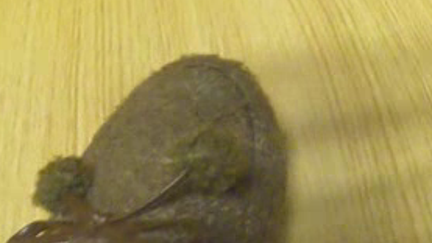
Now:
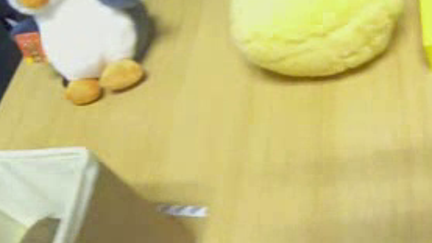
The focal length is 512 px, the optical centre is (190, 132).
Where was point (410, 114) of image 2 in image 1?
[83, 0]
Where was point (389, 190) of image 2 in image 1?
[46, 98]
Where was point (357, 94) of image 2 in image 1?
out of view
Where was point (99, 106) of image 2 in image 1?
out of view
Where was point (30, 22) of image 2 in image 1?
out of view
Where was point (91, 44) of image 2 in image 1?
out of view
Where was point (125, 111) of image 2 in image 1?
out of view
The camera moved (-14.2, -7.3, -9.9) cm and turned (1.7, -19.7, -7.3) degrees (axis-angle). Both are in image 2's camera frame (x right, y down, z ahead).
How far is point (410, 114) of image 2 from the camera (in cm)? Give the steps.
Match in image 1: (83, 0)
Lens distortion: too large to triangulate
Depth ≈ 42.9 cm
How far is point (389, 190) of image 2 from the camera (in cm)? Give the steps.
Match in image 1: (46, 98)
Lens distortion: too large to triangulate
Depth ≈ 39.8 cm
